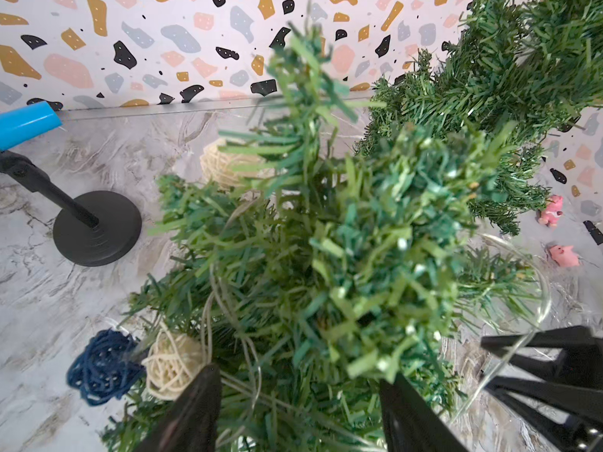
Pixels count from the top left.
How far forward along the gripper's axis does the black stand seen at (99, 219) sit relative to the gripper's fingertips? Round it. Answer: 29 cm
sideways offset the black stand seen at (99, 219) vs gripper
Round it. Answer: left 31 cm
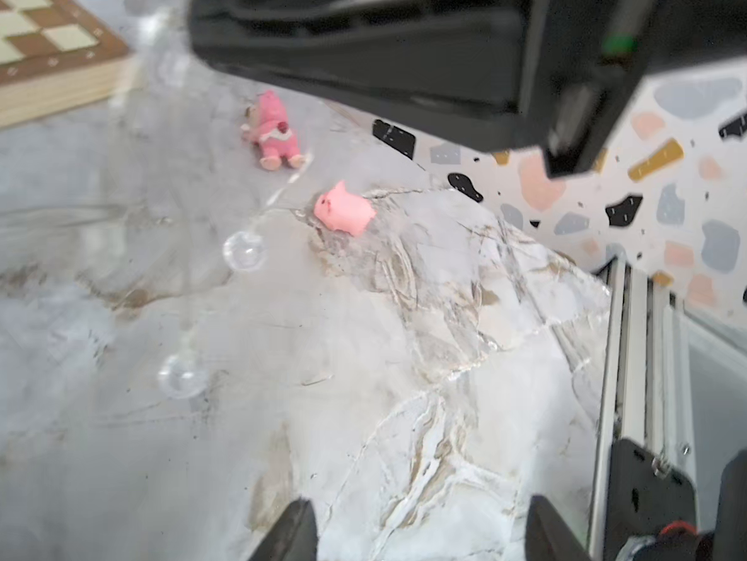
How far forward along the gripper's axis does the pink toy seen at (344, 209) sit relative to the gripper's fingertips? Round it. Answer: 27 cm
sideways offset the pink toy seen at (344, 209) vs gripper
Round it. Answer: left 6 cm
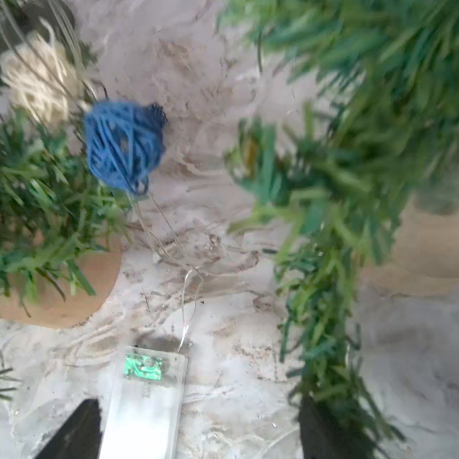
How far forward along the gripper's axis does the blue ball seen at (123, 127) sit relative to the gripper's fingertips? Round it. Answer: 6 cm
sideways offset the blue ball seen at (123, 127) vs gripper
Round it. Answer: left 3 cm
